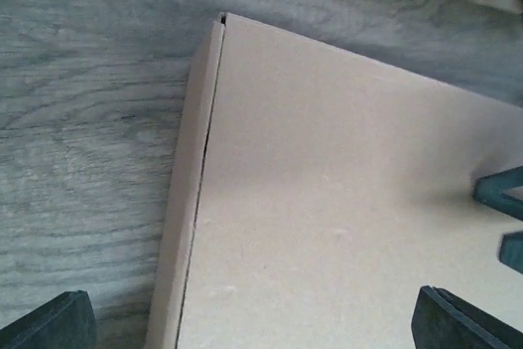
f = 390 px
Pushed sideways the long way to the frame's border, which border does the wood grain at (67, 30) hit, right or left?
right
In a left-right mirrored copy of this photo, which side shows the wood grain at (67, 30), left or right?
right
